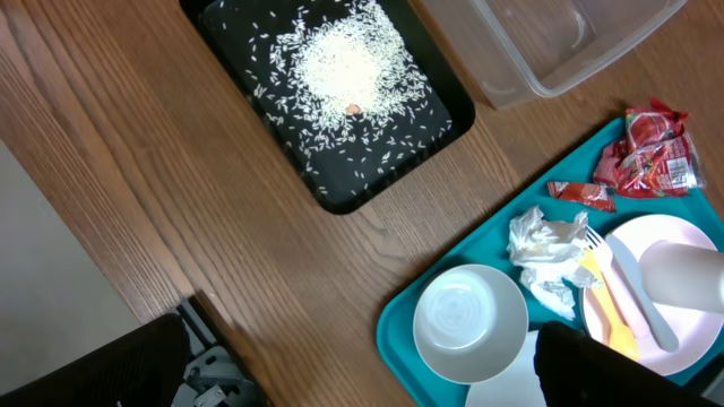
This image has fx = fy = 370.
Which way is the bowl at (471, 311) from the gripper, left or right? Right.
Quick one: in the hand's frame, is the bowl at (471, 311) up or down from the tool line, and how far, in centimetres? 21.2 cm down.
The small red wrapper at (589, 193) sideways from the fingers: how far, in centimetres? 25.2 cm right.
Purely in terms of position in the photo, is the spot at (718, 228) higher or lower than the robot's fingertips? Higher.
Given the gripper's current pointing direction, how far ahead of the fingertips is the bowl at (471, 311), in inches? 9.5 in.
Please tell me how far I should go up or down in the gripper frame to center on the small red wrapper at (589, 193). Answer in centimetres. 9.5 cm down.
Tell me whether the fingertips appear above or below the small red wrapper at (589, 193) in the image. Below.
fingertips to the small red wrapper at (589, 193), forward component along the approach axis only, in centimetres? 29.9 cm.
